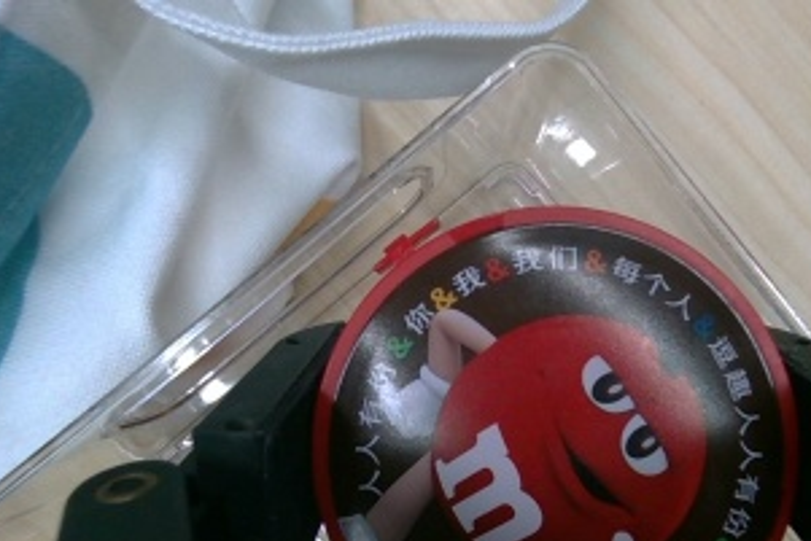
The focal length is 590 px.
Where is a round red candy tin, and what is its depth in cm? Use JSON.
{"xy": [553, 434], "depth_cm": 7.4}
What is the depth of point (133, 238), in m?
0.120
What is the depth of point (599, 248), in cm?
7.5
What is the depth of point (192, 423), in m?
0.176
